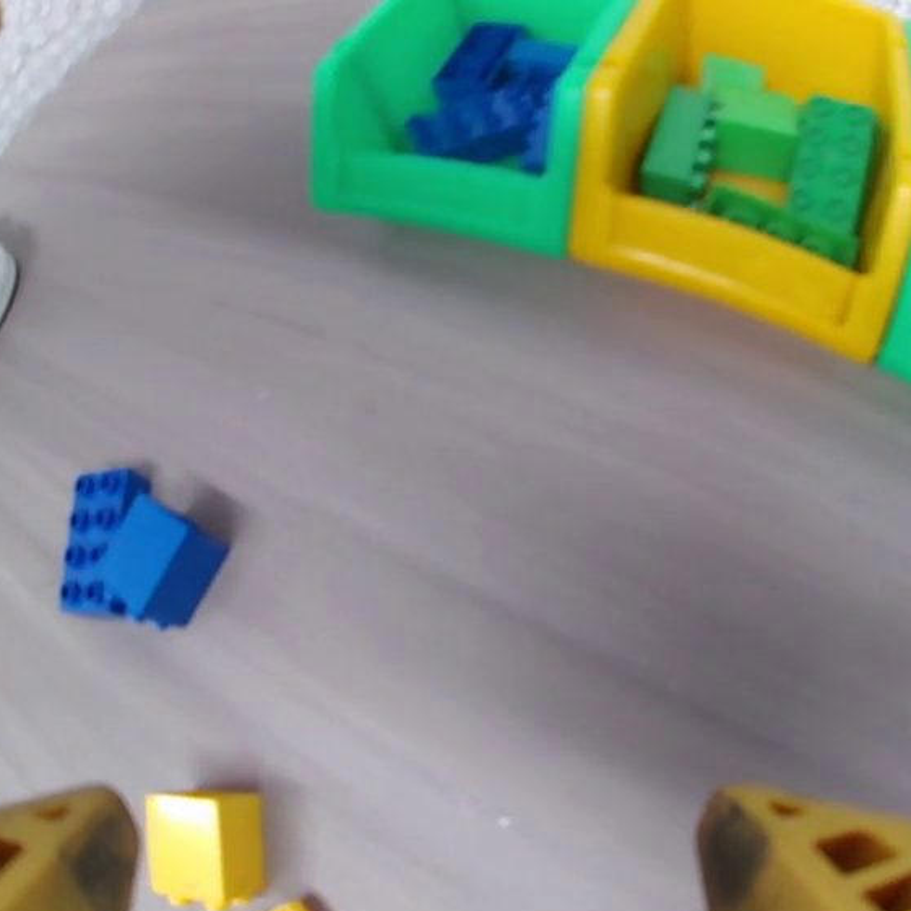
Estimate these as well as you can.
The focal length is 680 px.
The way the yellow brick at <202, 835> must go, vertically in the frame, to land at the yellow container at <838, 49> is up.
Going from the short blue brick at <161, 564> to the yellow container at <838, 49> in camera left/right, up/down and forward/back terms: 0.295 meters to the right, 0.238 meters up and 0.025 meters back.
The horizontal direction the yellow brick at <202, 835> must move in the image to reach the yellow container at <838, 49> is right.
